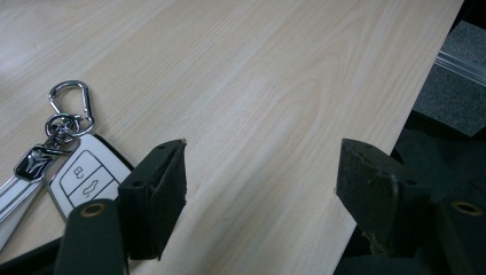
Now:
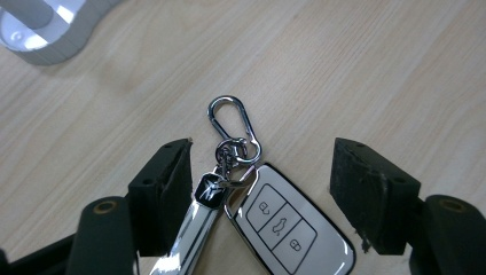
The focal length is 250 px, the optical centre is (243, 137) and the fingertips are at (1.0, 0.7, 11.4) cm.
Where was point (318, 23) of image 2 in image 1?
[172, 24]
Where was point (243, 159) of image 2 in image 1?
[74, 132]
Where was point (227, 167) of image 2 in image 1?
[57, 141]
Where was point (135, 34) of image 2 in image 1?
out of view
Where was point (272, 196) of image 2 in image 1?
[88, 161]
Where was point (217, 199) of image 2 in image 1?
[38, 171]
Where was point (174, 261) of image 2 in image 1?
out of view
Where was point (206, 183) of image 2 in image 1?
[31, 156]
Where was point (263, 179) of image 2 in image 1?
[83, 146]
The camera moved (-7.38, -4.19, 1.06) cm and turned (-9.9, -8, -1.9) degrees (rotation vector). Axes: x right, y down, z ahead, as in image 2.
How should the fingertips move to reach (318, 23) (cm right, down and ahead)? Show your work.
Match in image 1: (172, 24)
Lens distortion: small
Without the rotation = (172, 24) rotated by (9.9, 8, 1.9) degrees = (208, -31)
Parallax in x = 208 - 318 = -110 px
Pixels from centre = 208 - 243 = -35 px
Depth = (focal length * move right - pixels from centre * move ahead) / parallax = (250 * (-7.38) - (-35) * 1.06) / (-110) = (-1845 - (-37.1)) / (-110) = -1807.9 / (-110) = 16.4 cm
Right of the camera = (x - centre x) * depth / focal length = (318 - 243) * 16.4 / 250 = 4.9 cm
Down from the camera = (y - centre y) * depth / focal length = (23 - 137) * 16.4 / 250 = -7.5 cm
From the fingertips = (right, down, depth) - fingertips = (4.9, -7.5, 16.4) - (1.0, 0.7, 11.4) = (3.9, -8.2, 5.0) cm
Is that point where the fingertips would close? no
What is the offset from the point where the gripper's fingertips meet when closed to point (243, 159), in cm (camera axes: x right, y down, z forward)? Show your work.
Match in image 1: (74, 132)
Lens distortion: small
Without the rotation = (74, 132) rotated by (9.9, 8, 1.9) degrees = (119, 86)
Parallax in x = 119 - 243 = -124 px
Pixels from centre = 119 - 243 = -124 px
Depth = (focal length * move right - pixels from centre * move ahead) / parallax = (250 * (-7.38) - (-124) * 1.06) / (-124) = (-1845 - (-131.44)) / (-124) = -1713.56 / (-124) = 13.8 cm
Right of the camera = (x - centre x) * depth / focal length = (243 - 243) * 13.8 / 250 = 0.0 cm
Down from the camera = (y - centre y) * depth / focal length = (159 - 137) * 13.8 / 250 = 1.2 cm
From the fingertips = (right, down, depth) - fingertips = (0.0, 1.2, 13.8) - (1.0, 0.7, 11.4) = (-1.0, 0.5, 2.4) cm
Is that point where the fingertips would close? no
